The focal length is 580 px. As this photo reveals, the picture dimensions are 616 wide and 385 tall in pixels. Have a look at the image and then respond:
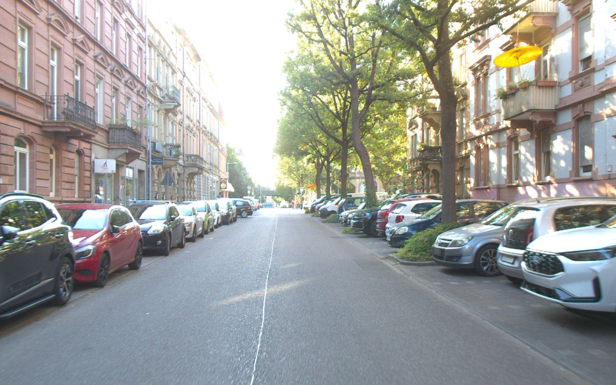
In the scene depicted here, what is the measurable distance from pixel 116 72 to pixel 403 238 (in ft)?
68.4

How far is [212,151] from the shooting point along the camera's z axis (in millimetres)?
74133

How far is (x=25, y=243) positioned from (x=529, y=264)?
6.61 metres

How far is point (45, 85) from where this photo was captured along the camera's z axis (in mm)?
21963

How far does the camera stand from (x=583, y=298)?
664cm

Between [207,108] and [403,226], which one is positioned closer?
[403,226]

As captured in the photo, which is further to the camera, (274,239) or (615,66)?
(274,239)

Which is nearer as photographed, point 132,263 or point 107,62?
point 132,263

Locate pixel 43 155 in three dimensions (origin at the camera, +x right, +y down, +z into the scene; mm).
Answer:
(-9701, -1280, 21593)

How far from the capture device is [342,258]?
15559mm

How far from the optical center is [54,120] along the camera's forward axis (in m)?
23.5

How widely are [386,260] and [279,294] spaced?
18.8 feet

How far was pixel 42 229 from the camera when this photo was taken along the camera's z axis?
330 inches

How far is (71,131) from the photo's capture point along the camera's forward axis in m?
22.2

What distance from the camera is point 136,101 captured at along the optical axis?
35.6 m

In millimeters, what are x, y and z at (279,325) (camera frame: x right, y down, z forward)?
(-350, 1569, 7213)

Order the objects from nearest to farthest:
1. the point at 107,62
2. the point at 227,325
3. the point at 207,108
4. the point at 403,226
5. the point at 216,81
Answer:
1. the point at 227,325
2. the point at 403,226
3. the point at 107,62
4. the point at 207,108
5. the point at 216,81

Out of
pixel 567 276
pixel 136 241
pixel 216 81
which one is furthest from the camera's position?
pixel 216 81

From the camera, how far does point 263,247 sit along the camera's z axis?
755 inches

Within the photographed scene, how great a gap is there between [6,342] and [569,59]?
2198 centimetres

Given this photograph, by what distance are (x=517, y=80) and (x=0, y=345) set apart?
1034 inches

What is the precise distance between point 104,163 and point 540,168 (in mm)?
19765

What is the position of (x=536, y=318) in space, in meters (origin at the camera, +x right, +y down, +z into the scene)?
(2.97, 1.56, 7.51)
